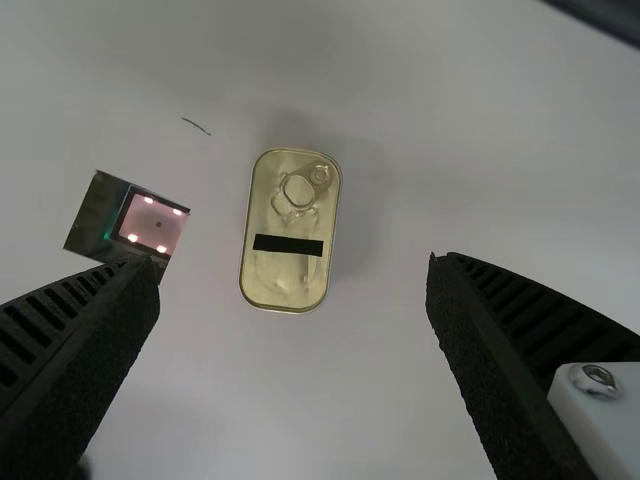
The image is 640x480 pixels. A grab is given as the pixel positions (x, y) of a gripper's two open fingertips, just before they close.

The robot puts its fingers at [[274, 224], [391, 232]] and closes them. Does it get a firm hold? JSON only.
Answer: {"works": false, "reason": "finger_hits_object"}

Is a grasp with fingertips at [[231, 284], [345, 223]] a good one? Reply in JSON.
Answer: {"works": true}

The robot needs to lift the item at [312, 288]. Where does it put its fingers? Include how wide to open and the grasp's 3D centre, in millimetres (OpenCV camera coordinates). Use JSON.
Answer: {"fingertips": [[231, 223], [344, 236]], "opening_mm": 77, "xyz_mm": [-22, -6, 270]}

